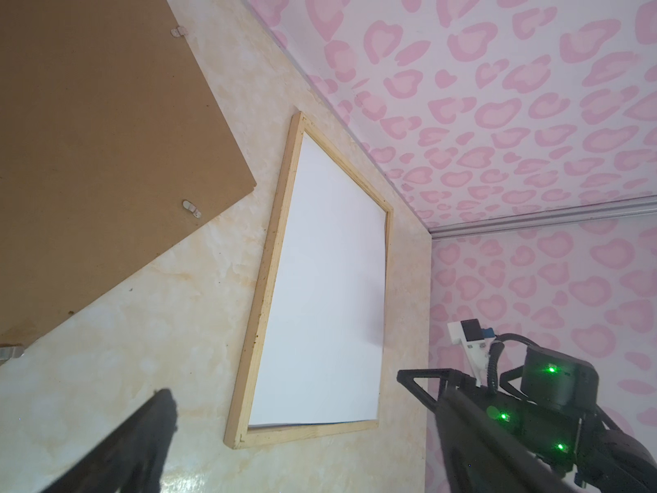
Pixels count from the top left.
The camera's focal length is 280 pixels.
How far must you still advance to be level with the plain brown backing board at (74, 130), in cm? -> Around 19.0 centimetres forward.
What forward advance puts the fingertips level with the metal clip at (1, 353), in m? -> Roughly 0.081 metres.
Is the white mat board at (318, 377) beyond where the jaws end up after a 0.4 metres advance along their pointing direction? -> No
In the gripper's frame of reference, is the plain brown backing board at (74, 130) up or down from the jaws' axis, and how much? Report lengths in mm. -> It's 65 millimetres up in the gripper's frame.
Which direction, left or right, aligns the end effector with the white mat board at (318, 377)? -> Right, no doubt.
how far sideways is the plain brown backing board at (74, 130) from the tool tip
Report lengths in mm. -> 191 millimetres left, approximately.
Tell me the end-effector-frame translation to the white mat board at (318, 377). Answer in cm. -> Go 2.7 centimetres right, 28.2 centimetres down and 24.2 centimetres forward.
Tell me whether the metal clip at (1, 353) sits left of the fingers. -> Yes
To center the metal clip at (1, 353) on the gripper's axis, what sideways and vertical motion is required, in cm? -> To line the gripper up with the metal clip at (1, 353) in its own frame, it should move 20.9 centimetres left and 6.1 centimetres down.
